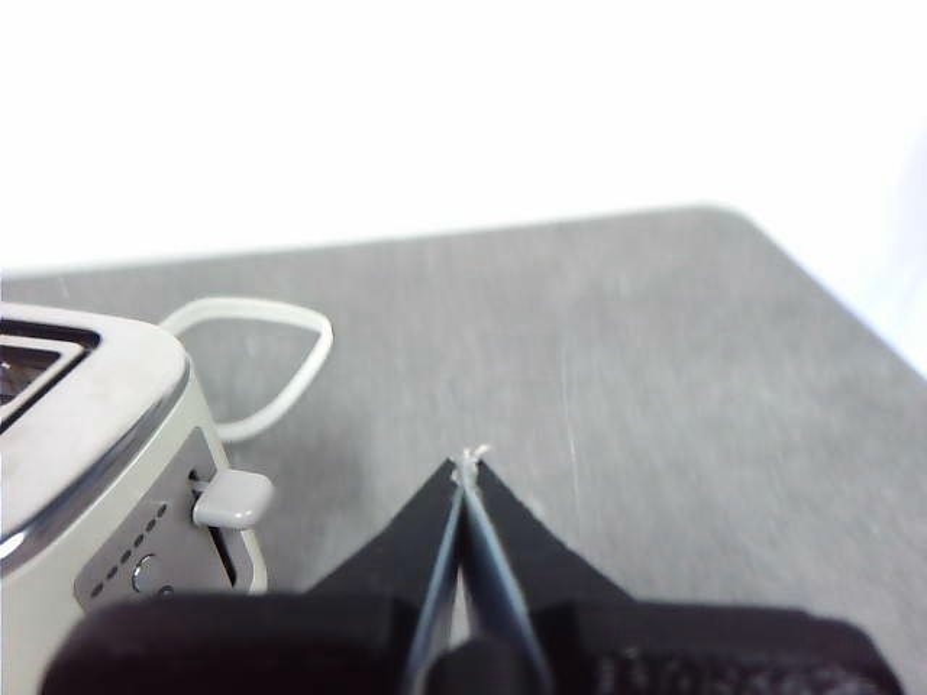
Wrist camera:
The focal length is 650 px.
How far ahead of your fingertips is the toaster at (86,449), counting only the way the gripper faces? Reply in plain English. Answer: Counting only the direction the gripper points, the toaster at (86,449) is ahead of the jaw tips by 3.5 inches.
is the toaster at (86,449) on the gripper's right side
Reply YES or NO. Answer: NO
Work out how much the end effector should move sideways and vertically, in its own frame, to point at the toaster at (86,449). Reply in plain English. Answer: To line the gripper up with the toaster at (86,449) in its own frame, it should move 5.4 inches left and 1.8 inches down.
